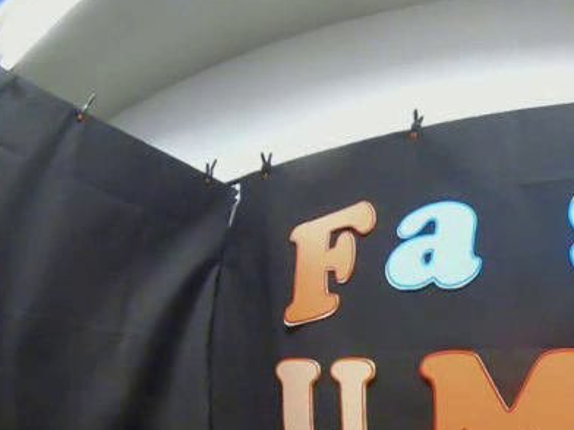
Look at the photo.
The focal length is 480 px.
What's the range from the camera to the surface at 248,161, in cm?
185 centimetres
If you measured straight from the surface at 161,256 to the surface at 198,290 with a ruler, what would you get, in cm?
17 centimetres
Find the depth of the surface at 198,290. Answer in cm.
143 centimetres
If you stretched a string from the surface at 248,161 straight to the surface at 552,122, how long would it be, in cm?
114 centimetres
